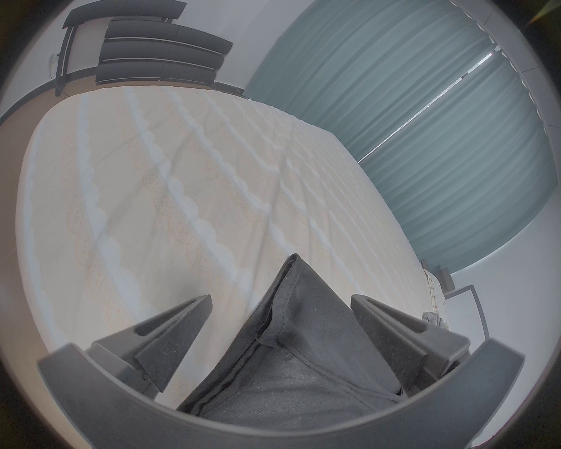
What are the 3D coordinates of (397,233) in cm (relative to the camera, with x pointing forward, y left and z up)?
(74.7, -68.2, -4.9)

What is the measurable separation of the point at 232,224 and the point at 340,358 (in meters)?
0.19

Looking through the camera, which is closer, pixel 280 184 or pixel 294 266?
pixel 294 266

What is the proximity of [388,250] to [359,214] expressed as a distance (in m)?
0.19

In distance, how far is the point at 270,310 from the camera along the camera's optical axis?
0.12 metres

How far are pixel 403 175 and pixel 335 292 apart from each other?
149.1cm

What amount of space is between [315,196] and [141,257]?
0.27m

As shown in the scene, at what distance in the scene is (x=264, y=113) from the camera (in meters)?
0.37

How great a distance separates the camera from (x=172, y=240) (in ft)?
0.34

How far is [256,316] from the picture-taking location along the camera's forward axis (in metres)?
0.11

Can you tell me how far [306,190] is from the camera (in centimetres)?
27.5

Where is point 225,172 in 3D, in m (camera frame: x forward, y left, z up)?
(0.177, 0.069, 0.066)

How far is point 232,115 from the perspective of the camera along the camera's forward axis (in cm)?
25.3

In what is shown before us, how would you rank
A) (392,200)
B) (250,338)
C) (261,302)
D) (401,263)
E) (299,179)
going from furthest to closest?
(392,200)
(401,263)
(299,179)
(261,302)
(250,338)

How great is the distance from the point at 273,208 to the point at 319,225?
9.3 centimetres

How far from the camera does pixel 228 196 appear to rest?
16.2cm

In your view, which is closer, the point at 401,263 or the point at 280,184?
the point at 280,184

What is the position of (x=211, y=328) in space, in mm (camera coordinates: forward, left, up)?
(92, 50, -76)

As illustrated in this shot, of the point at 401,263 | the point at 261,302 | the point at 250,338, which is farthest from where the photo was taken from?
the point at 401,263

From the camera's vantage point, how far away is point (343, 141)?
50.52 inches

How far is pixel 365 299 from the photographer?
3.08 inches

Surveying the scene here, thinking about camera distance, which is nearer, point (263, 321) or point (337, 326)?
point (263, 321)
